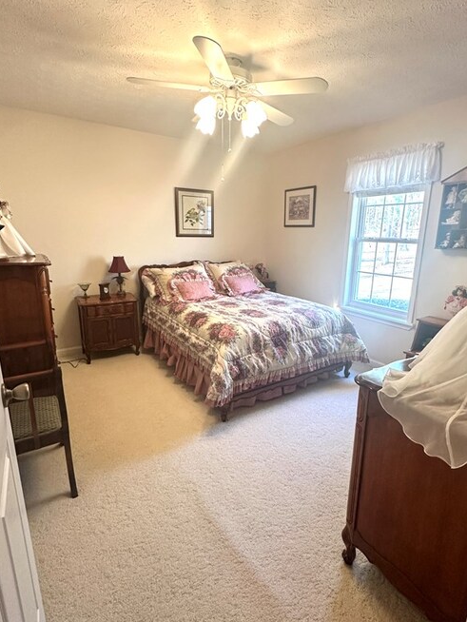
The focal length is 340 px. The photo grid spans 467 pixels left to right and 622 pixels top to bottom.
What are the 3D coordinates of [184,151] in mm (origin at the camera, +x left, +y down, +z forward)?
(580, -1922, 4123)

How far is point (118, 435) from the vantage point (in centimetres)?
246

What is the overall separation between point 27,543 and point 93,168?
3.55 meters

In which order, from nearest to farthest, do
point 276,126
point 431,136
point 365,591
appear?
point 365,591 → point 431,136 → point 276,126

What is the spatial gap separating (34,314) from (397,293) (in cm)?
307

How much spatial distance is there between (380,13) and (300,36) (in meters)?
0.45

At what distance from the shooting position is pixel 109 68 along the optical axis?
7.98 feet

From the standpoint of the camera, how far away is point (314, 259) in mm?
4147

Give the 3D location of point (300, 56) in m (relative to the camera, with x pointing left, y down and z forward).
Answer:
(-0.43, -1.62, 2.13)

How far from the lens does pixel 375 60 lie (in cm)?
210

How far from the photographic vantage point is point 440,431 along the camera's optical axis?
39.9 inches

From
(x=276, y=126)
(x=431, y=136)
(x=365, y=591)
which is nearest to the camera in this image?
(x=365, y=591)

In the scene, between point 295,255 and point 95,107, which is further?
point 295,255

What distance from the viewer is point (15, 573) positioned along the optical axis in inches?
32.9

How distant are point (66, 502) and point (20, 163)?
3.09 meters

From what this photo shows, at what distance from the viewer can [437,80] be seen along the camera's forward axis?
2301mm

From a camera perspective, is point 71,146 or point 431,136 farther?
point 71,146

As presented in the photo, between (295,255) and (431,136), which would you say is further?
(295,255)

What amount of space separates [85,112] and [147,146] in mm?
737

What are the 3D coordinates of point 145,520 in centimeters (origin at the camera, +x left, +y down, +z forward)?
(44, 107, 175)

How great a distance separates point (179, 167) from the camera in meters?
4.16

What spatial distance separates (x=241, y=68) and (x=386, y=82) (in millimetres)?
1094

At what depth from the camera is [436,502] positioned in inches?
42.9
